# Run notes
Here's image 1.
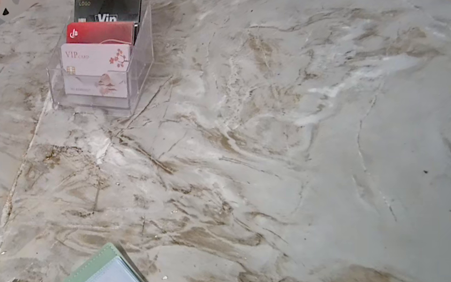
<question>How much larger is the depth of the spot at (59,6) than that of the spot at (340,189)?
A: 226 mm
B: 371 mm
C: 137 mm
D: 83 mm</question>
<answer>A</answer>
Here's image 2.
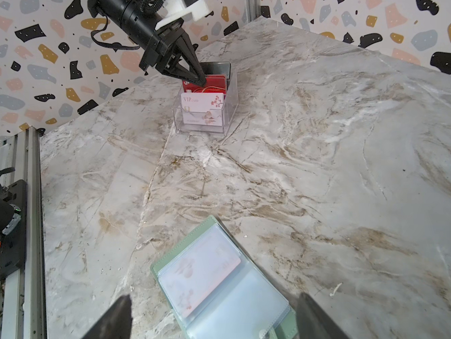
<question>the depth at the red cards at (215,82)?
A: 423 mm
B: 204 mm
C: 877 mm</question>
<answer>A</answer>
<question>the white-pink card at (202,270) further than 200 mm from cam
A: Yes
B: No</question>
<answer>A</answer>
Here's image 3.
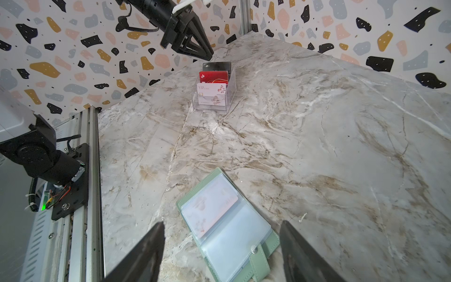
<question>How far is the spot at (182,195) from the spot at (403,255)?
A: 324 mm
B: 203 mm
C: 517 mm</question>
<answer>A</answer>
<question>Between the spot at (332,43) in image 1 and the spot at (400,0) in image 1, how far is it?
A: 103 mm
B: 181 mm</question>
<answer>A</answer>
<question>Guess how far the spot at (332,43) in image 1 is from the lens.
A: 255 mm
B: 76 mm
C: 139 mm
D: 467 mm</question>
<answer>D</answer>
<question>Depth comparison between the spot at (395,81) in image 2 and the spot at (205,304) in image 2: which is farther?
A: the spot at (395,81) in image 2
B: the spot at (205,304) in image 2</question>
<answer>A</answer>
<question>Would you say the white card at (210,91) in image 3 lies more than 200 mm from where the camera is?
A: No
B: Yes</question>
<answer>B</answer>
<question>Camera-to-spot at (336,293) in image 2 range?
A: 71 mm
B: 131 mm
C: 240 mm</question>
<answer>C</answer>
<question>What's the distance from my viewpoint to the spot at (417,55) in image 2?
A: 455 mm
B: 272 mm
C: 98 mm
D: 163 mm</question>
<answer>A</answer>
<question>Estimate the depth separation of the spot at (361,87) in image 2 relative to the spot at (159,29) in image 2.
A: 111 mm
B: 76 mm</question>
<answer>B</answer>
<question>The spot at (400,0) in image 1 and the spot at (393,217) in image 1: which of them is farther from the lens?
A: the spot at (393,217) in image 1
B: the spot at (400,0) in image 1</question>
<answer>B</answer>
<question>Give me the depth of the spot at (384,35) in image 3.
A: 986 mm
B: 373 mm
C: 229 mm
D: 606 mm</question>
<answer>B</answer>
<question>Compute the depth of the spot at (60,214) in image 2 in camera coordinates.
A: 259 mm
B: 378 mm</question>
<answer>B</answer>
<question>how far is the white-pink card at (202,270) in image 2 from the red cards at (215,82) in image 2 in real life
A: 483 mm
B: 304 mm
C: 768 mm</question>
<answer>B</answer>
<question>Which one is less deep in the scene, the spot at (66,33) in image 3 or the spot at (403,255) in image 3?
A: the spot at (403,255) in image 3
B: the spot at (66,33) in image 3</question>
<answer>A</answer>
